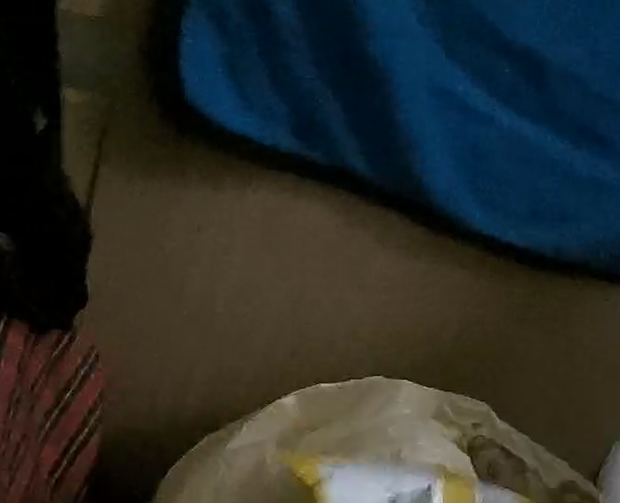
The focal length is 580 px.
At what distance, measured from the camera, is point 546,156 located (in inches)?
9.71

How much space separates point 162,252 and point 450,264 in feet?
0.453

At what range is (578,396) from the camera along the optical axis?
0.358 m

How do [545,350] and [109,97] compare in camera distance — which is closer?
[109,97]

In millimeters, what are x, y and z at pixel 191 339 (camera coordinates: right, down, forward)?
(-58, 41, 273)

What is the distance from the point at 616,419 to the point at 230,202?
33.6 centimetres

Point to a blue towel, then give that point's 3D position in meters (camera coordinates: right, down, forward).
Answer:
(489, 57), at (0.069, -0.083, 0.219)

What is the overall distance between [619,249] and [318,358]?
17.4cm

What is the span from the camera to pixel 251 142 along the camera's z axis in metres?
0.225

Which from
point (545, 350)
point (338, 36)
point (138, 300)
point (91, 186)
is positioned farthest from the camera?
point (545, 350)

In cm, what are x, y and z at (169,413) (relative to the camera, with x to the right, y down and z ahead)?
(-7.5, 8.2, 28.9)

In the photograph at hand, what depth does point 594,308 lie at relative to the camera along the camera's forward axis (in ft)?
1.039

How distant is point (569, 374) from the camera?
1.128ft

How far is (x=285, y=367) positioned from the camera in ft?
0.957

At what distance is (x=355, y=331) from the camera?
290 millimetres

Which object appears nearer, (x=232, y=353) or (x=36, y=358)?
(x=36, y=358)

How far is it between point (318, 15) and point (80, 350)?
0.573 feet

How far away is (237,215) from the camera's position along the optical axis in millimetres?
248
